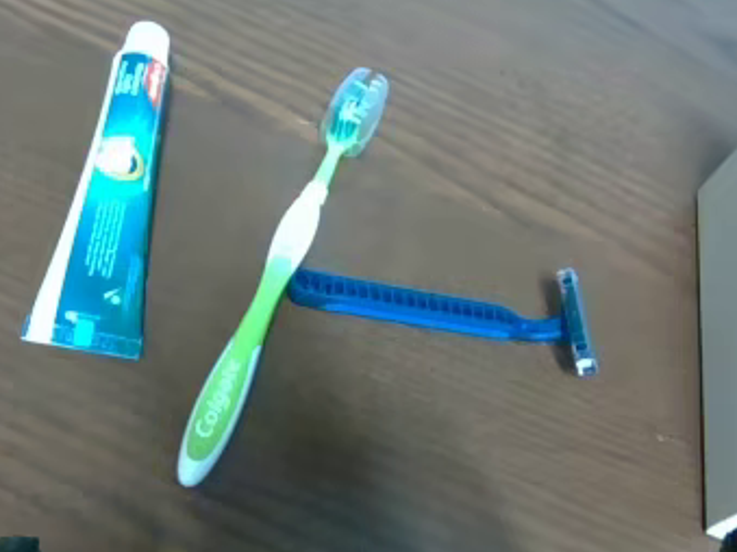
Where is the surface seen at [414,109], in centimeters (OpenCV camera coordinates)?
(2.1, -7.7, 33.6)

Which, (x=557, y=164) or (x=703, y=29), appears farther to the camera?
(x=703, y=29)

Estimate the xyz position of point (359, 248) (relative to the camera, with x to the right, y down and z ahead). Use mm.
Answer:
(-3, -10, 274)

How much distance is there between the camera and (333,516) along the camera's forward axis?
0.681 feet

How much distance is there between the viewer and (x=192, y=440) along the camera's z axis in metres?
0.200

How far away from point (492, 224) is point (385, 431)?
0.115 m

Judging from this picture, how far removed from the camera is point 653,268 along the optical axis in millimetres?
319

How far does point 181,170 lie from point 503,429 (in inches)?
6.04

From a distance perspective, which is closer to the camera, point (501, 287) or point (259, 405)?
point (259, 405)

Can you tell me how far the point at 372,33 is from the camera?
363 mm

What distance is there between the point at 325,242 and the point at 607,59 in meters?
0.242

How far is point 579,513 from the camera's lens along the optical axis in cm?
23.2

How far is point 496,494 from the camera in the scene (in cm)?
22.8

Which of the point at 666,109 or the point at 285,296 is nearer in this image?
the point at 285,296

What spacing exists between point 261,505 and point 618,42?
0.359m

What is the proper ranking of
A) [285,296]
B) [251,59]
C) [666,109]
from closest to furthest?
[285,296] → [251,59] → [666,109]

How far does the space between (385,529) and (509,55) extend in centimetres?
27.5

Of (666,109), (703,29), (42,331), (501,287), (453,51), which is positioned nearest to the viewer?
(42,331)

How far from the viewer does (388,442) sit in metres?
0.228

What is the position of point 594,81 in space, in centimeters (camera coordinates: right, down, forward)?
(12.5, -10.7, 39.9)

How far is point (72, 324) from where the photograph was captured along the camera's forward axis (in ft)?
0.686

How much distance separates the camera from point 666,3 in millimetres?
487

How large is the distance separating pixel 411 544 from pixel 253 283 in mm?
104
